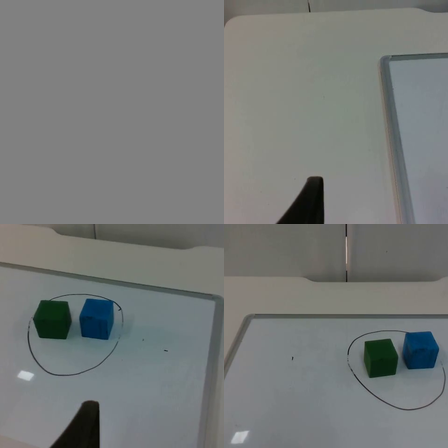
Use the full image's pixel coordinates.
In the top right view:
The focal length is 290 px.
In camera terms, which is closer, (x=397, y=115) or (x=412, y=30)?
(x=397, y=115)

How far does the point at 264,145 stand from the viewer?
0.466 m

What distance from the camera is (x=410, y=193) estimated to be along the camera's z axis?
40.2 cm

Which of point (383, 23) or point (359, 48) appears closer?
point (359, 48)

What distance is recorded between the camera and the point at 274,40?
2.183ft

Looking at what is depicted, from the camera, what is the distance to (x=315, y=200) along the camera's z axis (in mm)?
95

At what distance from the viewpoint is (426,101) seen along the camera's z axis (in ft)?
1.692

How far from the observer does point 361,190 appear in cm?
40.7

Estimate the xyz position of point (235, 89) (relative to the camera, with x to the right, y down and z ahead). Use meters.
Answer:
(-0.195, -0.044, 0.558)

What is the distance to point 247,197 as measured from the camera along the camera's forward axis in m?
0.405

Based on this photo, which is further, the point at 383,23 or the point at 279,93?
the point at 383,23

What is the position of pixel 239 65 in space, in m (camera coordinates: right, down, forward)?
(-0.204, -0.098, 0.607)

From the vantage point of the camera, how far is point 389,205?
39.1 cm

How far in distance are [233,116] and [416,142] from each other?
317mm

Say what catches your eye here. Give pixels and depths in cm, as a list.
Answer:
- bare bench [282, 93]: 54.5 cm

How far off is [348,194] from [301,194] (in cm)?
31.7

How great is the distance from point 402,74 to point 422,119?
0.116 meters

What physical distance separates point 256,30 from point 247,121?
29.0cm
